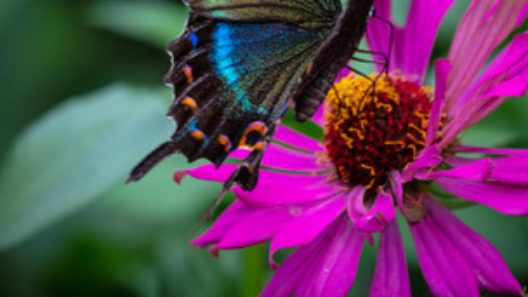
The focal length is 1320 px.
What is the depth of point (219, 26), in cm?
24.1
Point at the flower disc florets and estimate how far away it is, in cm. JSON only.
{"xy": [376, 125], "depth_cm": 24.0}
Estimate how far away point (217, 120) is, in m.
0.227
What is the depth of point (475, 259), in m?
0.209
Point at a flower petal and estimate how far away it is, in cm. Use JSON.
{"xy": [485, 23], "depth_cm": 22.3}
